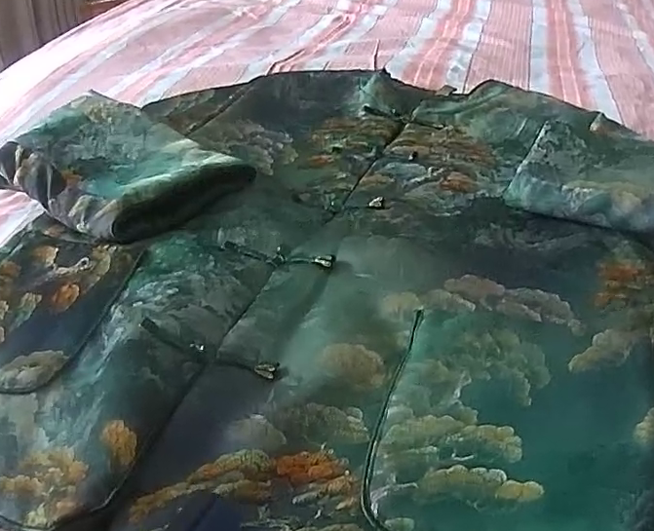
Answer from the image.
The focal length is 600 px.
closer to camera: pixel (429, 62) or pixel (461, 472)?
pixel (461, 472)
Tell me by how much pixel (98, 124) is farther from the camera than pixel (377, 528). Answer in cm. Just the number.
34.0
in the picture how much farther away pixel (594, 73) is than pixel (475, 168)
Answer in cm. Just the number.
28.1
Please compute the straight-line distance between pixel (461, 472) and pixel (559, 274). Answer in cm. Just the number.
16.1
